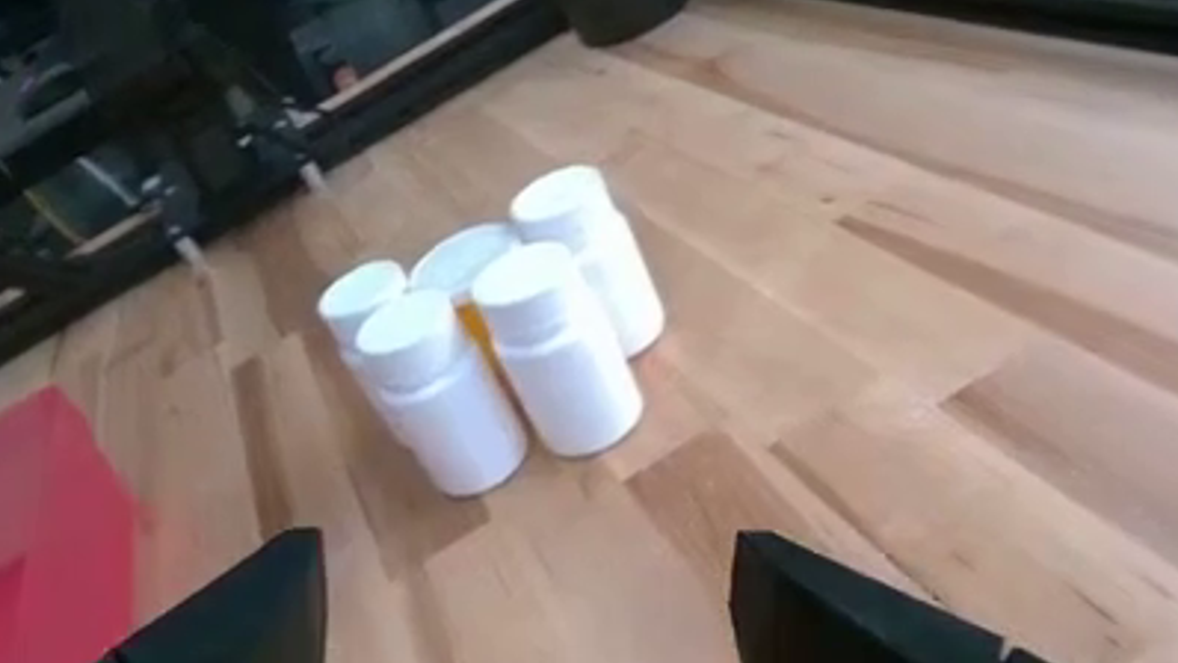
length (the white-capped bottle at pixel [557, 344]) ... 76 mm
camera depth of the white cap at pixel [412, 338] ... 325 mm
the white-capped bottle at pixel [557, 344] width, estimated ... 37 mm
the white cap at pixel [412, 338] physical width ... 37 mm
